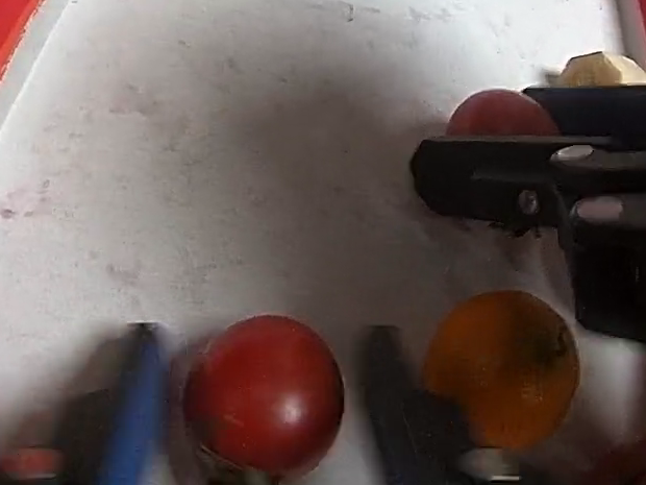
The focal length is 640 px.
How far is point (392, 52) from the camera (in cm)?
17.9
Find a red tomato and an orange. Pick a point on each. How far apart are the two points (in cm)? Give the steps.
Red tomato: at (266, 390), depth ~ 10.1 cm
Orange: at (503, 353), depth ~ 11.5 cm
Difference across the image ~ 4.6 cm
Depth difference = 11.5 - 10.1 = 1.4 cm
Distance = sqrt(difference across the image**2 + depth difference**2) = sqrt(4.6**2 + 1.4**2) = 4.8 cm
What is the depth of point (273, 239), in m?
0.144
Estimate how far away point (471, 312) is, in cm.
12.4
